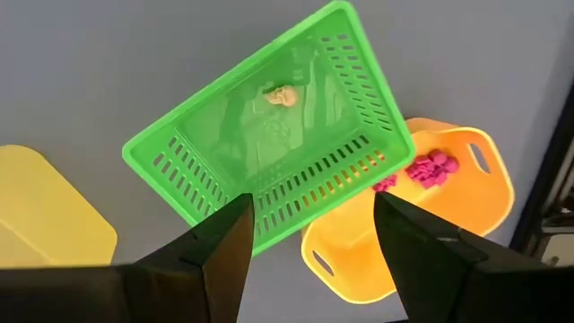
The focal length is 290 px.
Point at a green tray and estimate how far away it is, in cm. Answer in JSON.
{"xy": [301, 153], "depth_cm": 24.2}
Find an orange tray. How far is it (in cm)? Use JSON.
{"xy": [471, 201], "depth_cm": 24.7}
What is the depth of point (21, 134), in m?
0.21
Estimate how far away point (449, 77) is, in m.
0.23
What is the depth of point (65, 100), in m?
0.20
